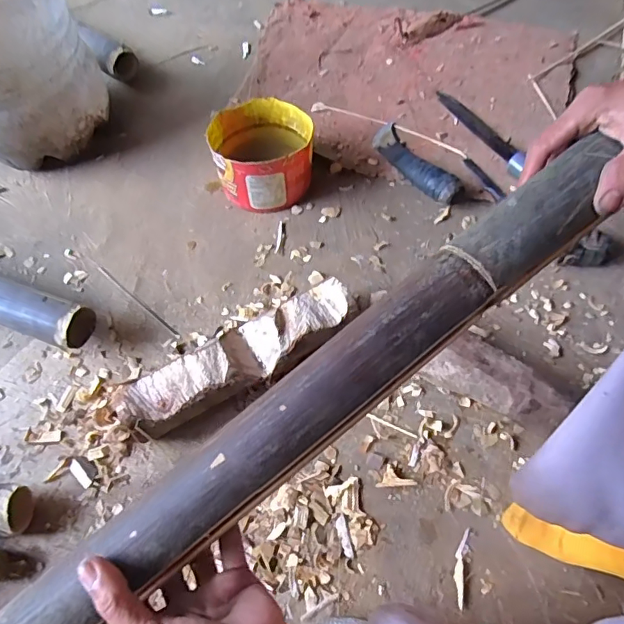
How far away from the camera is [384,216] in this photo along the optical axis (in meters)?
0.754

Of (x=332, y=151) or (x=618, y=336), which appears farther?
(x=332, y=151)

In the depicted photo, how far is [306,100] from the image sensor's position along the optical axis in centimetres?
90.8

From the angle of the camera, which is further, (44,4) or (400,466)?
(44,4)

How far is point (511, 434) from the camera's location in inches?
23.07

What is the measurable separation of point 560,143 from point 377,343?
19.2cm

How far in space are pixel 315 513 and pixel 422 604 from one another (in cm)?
14.0

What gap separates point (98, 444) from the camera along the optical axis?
589 mm

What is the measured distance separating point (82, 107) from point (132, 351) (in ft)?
1.317

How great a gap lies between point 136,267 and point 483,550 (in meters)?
0.578

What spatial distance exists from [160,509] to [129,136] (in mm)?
745

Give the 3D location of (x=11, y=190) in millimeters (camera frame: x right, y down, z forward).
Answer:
(-484, -196, 802)

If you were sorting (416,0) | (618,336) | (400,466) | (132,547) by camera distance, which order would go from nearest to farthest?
(132,547), (400,466), (618,336), (416,0)

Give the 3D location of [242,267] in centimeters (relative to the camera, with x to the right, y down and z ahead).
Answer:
(-10.1, -6.4, 72.6)

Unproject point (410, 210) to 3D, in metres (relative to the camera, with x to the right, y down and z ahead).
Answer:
(0.149, -0.153, 0.760)

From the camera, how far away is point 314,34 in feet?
3.246

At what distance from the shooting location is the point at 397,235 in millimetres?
739

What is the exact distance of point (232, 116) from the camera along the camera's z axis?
2.496 feet

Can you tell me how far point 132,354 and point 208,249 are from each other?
0.637 ft

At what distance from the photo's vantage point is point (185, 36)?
1.025 metres

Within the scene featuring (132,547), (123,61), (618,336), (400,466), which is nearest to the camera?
(132,547)

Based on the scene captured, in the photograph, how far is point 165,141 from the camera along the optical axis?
0.879 meters
